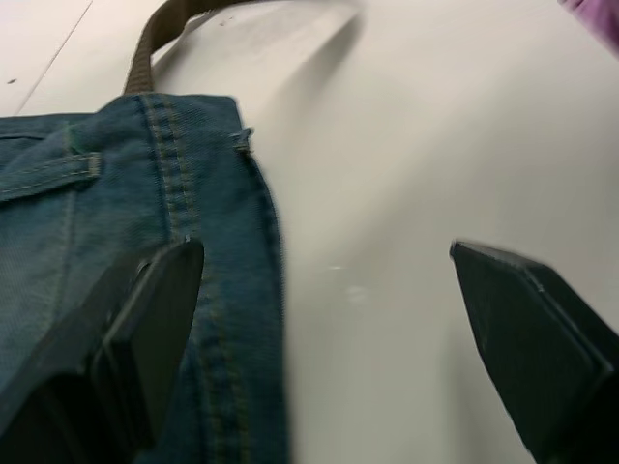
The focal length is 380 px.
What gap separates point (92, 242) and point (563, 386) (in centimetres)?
15.7

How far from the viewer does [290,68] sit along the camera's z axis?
21.6cm

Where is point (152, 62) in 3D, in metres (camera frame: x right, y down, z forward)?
(-0.096, -0.104, 0.233)

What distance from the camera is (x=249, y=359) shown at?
0.121m

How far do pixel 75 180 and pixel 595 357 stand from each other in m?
0.182

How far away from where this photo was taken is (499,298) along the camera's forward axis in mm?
78

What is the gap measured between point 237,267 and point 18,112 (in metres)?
0.223

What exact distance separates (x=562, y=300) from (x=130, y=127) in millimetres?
174

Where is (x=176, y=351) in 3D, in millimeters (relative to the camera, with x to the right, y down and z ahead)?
(-27, 25, 77)

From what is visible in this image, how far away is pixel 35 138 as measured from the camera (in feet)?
0.619

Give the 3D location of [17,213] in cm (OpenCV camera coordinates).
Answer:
(-12.5, -0.7, 16.3)

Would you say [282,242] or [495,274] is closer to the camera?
[495,274]

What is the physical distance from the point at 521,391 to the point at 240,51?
230 mm

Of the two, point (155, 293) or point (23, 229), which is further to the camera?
point (23, 229)

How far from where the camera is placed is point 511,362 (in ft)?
0.246

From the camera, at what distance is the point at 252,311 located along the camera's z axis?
13.0cm

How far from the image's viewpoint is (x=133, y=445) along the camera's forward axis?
2.48 inches

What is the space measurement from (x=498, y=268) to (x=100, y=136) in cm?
17.0

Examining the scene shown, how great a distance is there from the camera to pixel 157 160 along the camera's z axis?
0.538 feet

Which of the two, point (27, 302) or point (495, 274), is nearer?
point (495, 274)

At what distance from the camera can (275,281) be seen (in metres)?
0.141
